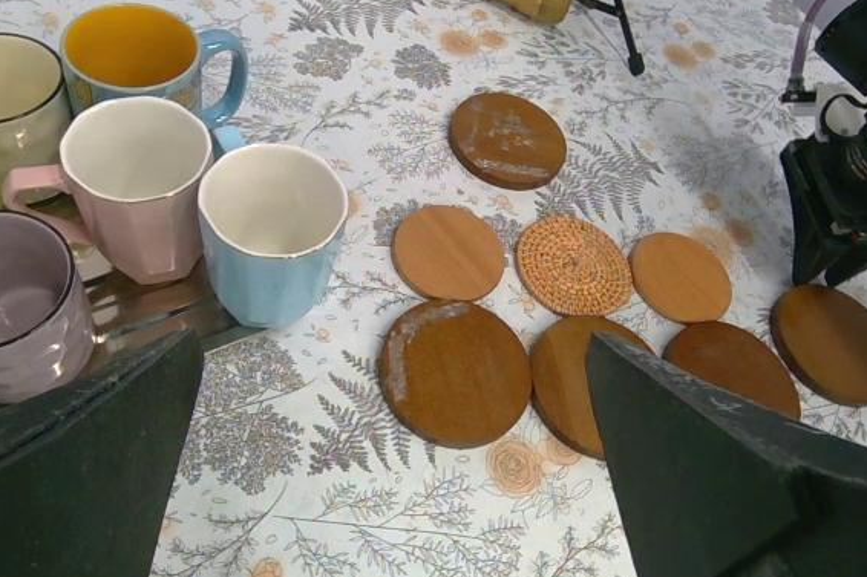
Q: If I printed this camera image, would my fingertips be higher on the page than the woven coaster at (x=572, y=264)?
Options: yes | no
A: no
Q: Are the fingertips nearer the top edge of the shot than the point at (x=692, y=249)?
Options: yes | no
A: no
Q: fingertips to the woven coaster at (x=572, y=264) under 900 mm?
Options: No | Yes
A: Yes
